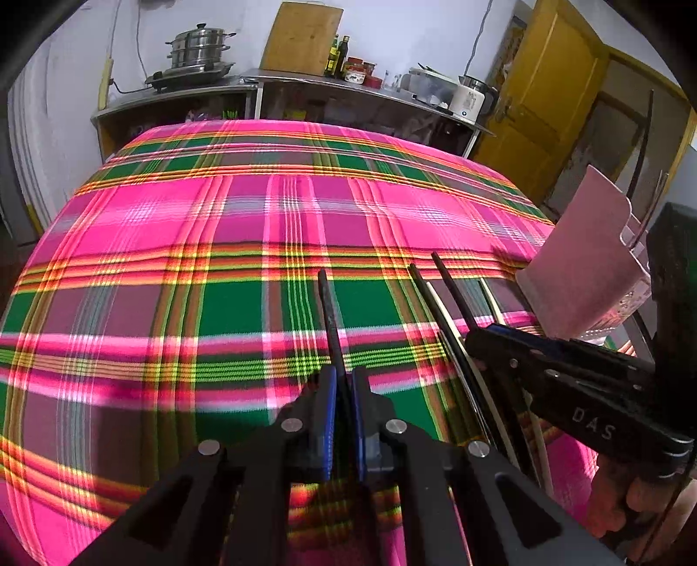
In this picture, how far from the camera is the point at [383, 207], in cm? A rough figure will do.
Roughly 23 cm.
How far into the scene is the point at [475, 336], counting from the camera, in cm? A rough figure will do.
15 cm from the camera.
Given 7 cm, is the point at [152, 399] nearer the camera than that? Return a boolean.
False
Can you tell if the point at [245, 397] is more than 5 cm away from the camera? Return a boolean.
True
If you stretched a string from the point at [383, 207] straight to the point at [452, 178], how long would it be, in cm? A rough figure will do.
Best guess: 19 cm.
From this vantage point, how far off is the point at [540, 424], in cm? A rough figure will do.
13 cm, roughly.
